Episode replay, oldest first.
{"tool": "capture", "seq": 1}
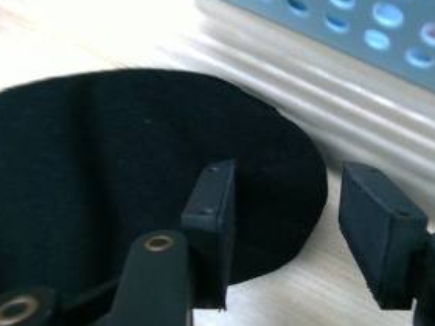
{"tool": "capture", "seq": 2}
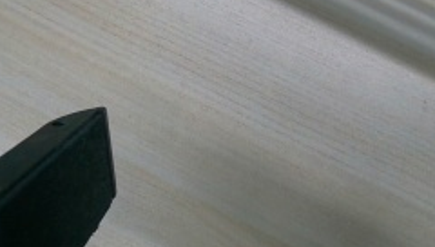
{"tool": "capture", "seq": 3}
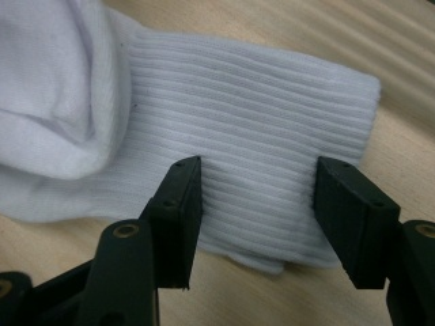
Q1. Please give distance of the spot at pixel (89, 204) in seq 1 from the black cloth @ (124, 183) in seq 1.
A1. 0.014 meters.

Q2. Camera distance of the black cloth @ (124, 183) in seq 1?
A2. 0.131 meters.

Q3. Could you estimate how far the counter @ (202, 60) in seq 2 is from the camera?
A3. 0.141 meters.

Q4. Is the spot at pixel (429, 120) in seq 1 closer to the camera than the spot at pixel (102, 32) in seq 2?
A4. Yep.

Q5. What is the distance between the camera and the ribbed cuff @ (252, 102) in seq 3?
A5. 0.106 meters.

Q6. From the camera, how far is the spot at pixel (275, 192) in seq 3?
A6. 0.092 meters.

